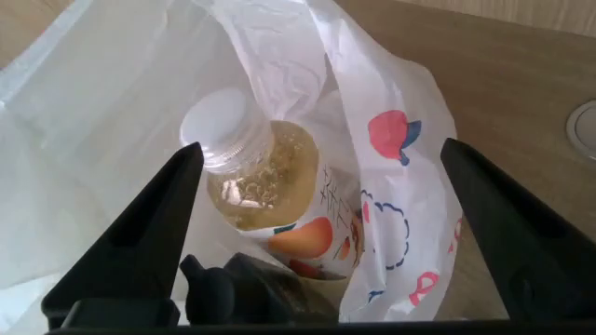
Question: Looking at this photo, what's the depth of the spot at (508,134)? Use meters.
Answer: It's about 0.260 m away.

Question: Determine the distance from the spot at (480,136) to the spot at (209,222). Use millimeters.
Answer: Close to 259 mm.

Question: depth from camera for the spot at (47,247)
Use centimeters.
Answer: It's roughly 21.3 cm from the lens.

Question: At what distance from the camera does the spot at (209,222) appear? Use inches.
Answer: Around 11.4 in.

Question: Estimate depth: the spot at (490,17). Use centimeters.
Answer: It's roughly 30.0 cm from the lens.

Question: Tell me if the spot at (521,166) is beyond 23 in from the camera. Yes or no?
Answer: no

